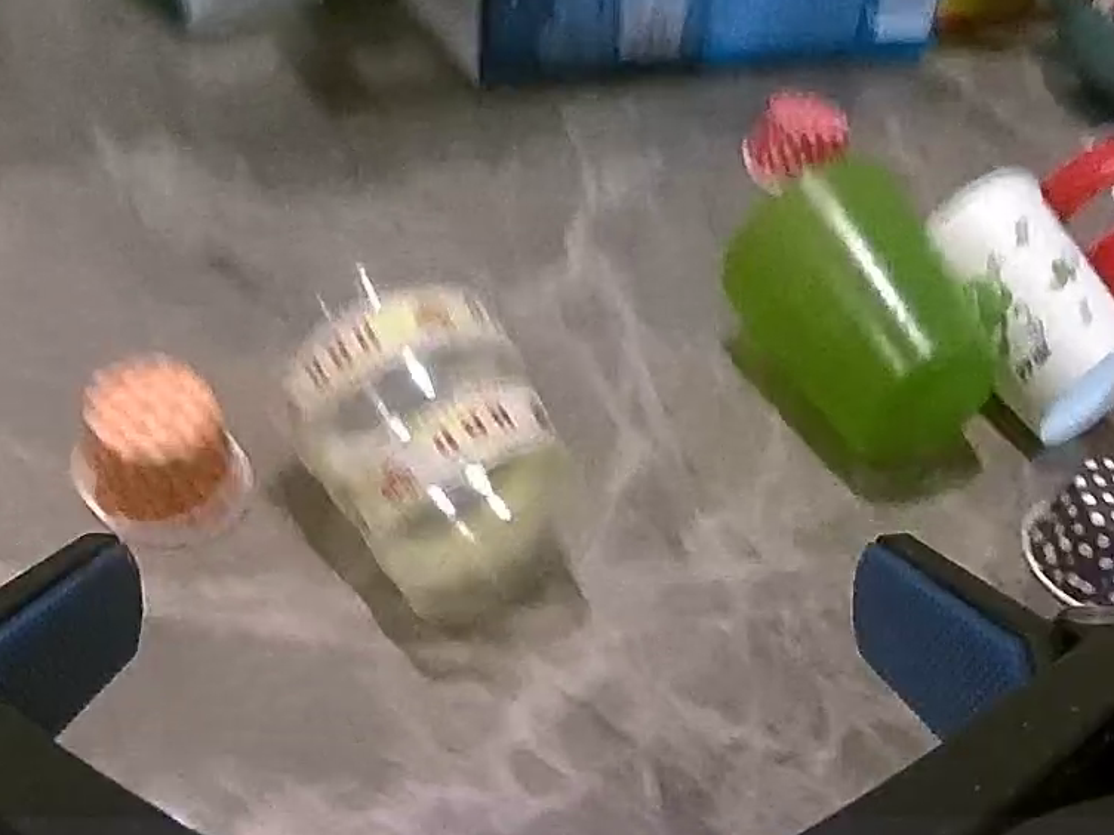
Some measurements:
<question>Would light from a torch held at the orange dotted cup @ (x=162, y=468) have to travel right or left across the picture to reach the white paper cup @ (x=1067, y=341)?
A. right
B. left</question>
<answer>A</answer>
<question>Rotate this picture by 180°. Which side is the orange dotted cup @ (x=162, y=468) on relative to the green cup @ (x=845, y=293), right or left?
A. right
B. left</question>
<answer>A</answer>
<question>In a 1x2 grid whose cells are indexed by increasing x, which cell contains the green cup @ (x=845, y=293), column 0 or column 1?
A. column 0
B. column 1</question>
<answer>B</answer>
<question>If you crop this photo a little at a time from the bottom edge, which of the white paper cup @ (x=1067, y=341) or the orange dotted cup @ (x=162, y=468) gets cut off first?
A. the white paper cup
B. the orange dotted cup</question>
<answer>B</answer>
